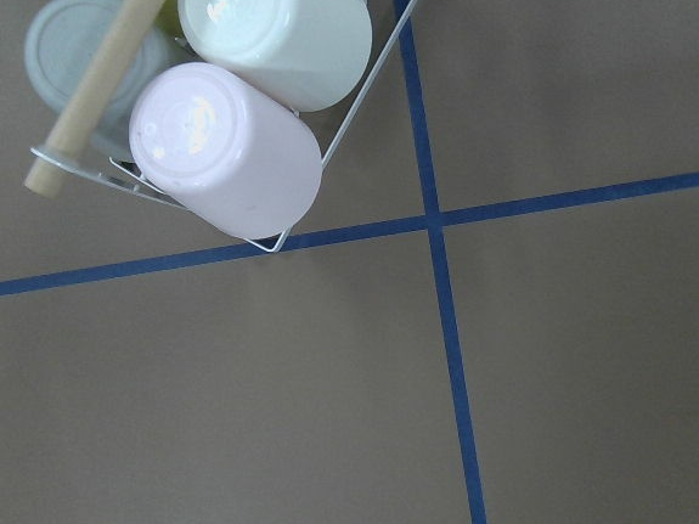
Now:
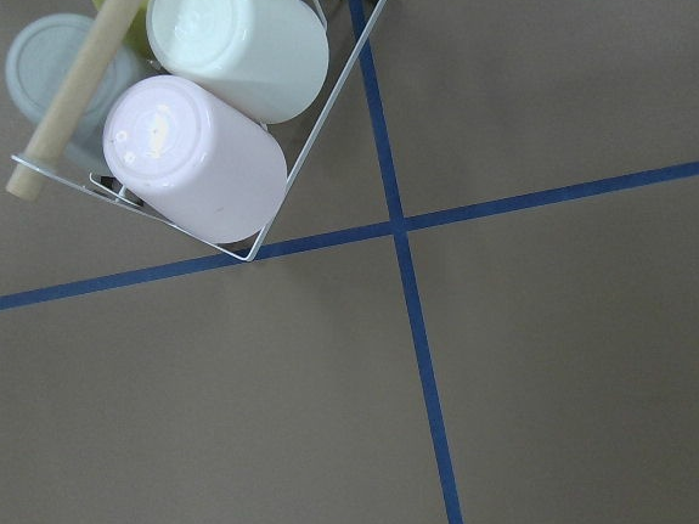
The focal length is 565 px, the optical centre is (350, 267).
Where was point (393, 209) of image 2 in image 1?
[428, 203]
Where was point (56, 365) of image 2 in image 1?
[74, 352]
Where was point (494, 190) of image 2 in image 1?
[537, 186]
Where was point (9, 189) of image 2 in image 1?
[27, 184]
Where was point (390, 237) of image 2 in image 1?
[425, 232]
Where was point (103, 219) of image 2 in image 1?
[124, 202]
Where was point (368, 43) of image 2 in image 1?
[410, 21]
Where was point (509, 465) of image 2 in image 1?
[539, 473]
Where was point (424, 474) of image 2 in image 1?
[450, 479]
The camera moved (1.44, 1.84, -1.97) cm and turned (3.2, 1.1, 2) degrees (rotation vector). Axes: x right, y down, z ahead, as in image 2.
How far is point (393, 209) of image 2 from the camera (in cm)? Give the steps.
Match in image 1: (428, 203)
Lens distortion: small
With the camera's turn undone = (428, 203) rotated by (-3.2, -1.1, -2) degrees = (415, 232)
Parallax in y = 232 − 209 = 23 px
Pixels from centre = 232 − 267 = -35 px
Depth = (focal length × move down − pixels from centre × move ahead) / parallax = (565 × 1.84 − (-35) × (-1.97)) / 23 = (1039.6 − 68.95) / 23 = 970.65 / 23 = 42.2 cm
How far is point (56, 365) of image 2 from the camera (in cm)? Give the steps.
Match in image 1: (74, 352)
Lens distortion: small
With the camera's turn undone = (74, 352) rotated by (-3.2, -1.1, -2) degrees = (61, 396)
Parallax in y = 396 − 365 = 31 px
Pixels from centre = 396 − 267 = 129 px
Depth = (focal length × move down − pixels from centre × move ahead) / parallax = (565 × 1.84 − 129 × (-1.97)) / 31 = (1039.6 − (-254.13)) / 31 = 1293.73 / 31 = 41.7 cm
